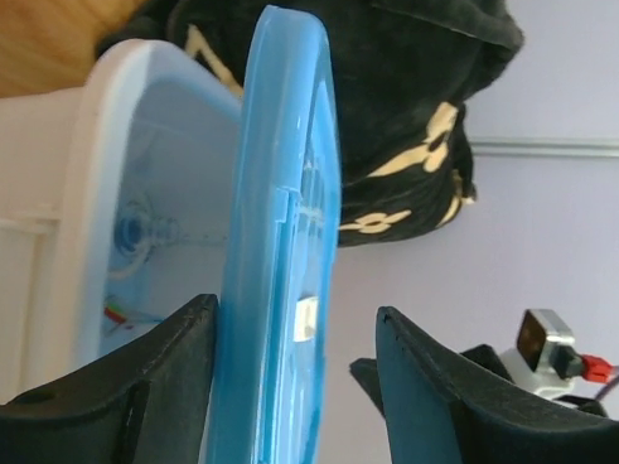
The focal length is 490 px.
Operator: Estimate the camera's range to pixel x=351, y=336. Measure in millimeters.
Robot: 960 millimeters from the camera.
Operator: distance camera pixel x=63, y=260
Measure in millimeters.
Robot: I'd estimate 146 millimeters.
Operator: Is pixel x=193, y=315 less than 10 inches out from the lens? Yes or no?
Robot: Yes
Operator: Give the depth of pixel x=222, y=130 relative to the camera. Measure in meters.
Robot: About 0.266 meters.
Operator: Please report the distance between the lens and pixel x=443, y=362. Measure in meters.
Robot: Roughly 0.096 meters.
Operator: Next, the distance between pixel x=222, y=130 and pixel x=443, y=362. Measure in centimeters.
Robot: roughly 20.2 centimeters
